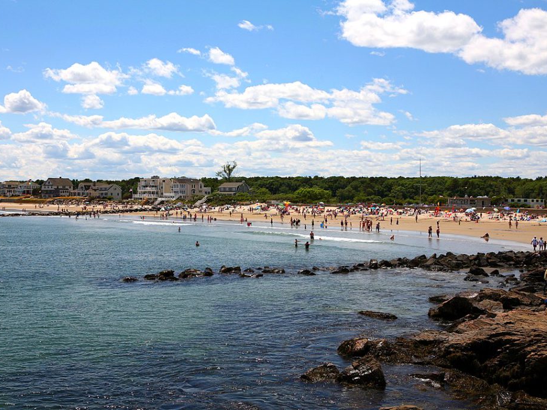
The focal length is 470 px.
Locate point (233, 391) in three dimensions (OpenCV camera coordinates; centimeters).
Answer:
(-119, 557, 1401)

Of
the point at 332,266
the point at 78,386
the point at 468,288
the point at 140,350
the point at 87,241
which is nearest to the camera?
the point at 78,386

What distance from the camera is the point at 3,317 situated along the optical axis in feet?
72.5

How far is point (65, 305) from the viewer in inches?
970

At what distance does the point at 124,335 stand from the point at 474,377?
1329 centimetres

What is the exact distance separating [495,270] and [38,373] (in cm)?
3088

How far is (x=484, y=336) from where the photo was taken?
15084mm

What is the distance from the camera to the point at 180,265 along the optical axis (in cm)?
3957

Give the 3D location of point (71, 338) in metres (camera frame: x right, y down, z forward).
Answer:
(-8.20, 5.42, 19.00)

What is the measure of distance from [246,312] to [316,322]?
383 centimetres

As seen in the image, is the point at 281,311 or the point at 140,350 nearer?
the point at 140,350

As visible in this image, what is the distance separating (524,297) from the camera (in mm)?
21897

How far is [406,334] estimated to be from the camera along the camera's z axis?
61.9 ft

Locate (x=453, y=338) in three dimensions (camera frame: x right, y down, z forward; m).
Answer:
(6.22, 4.61, 16.21)

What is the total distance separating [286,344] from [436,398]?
6414 millimetres

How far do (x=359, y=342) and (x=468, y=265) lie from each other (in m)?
24.4

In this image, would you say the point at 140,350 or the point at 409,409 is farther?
the point at 140,350

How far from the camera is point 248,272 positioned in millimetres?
35368

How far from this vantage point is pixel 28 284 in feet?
101

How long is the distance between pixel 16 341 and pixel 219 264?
73.7ft

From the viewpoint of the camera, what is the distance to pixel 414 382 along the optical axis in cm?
1443

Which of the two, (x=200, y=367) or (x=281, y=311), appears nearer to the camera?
(x=200, y=367)

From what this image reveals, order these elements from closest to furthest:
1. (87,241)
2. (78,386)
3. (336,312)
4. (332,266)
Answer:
(78,386) → (336,312) → (332,266) → (87,241)
